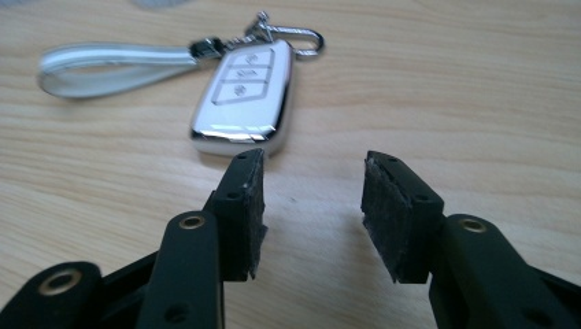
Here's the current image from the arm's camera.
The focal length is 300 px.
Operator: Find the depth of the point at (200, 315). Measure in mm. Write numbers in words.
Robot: forty-five millimetres
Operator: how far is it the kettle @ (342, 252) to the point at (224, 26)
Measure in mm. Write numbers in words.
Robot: not visible
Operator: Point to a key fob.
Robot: (244, 99)
